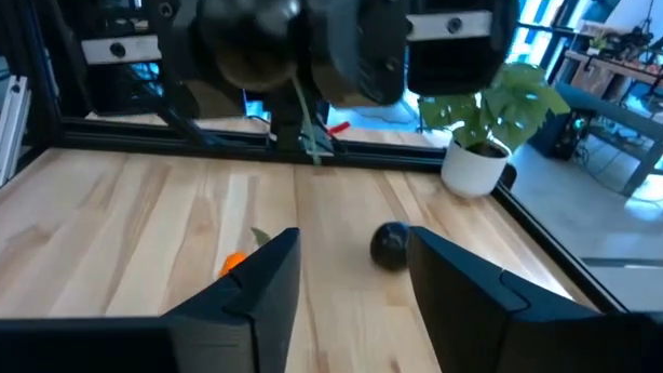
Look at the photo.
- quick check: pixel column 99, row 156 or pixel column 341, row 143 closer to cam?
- Pixel column 99, row 156, by the look of it.
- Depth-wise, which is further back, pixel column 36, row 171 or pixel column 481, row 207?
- Pixel column 481, row 207 is the more distant one.
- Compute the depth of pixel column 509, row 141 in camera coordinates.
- About 0.477 m.
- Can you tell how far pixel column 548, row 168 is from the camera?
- Roughly 2.987 m.
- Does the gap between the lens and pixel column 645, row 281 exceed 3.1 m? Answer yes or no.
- No
